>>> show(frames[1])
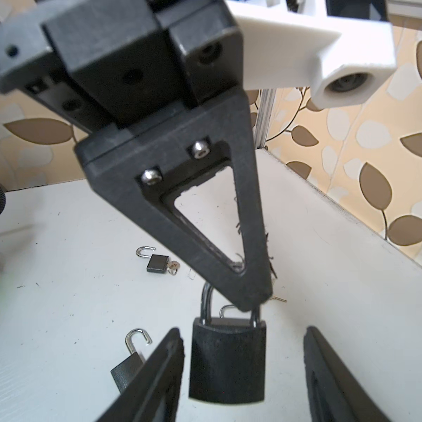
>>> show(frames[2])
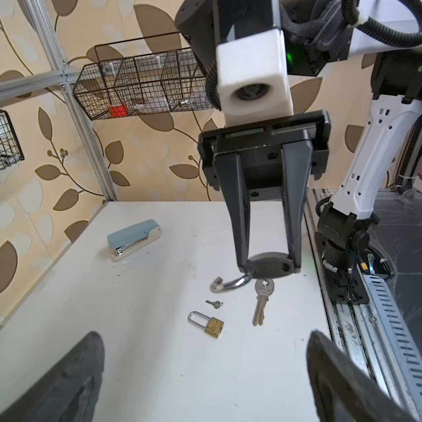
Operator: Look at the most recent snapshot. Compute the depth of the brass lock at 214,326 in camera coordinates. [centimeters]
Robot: 46.0 centimetres.
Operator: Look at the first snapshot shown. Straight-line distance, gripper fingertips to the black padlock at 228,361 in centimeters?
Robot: 1.0 centimetres.
